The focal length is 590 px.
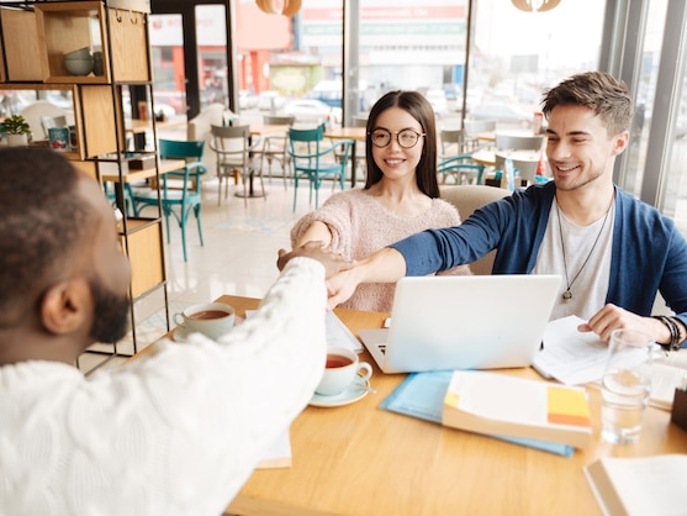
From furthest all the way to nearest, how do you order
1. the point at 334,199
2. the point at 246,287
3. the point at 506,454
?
the point at 246,287 → the point at 334,199 → the point at 506,454

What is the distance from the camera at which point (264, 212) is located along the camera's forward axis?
21.4ft

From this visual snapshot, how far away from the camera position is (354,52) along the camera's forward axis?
7.56 meters

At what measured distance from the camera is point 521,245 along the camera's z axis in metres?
1.86

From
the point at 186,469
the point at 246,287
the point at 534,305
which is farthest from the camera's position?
the point at 246,287

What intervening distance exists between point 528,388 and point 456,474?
0.26m

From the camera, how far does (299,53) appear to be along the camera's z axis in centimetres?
801

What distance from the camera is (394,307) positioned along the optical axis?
3.81 ft

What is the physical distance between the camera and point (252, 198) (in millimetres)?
7248

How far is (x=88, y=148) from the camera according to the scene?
284 cm

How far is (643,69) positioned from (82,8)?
4.12 m

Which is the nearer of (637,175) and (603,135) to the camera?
(603,135)

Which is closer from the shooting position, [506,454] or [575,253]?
[506,454]

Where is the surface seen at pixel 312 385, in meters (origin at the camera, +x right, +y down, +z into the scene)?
(-0.04, 0.18, 0.86)

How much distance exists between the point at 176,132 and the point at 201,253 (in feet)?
13.5

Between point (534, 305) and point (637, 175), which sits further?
point (637, 175)

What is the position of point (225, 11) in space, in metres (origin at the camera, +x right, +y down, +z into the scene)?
(-1.55, -3.21, 7.73)

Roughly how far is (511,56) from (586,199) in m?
5.87

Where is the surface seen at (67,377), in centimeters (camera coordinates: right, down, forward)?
(-31, 13, 66)

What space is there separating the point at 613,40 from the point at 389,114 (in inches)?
196

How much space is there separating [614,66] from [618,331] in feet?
18.0

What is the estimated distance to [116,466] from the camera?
2.04 feet

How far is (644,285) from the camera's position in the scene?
1.74m
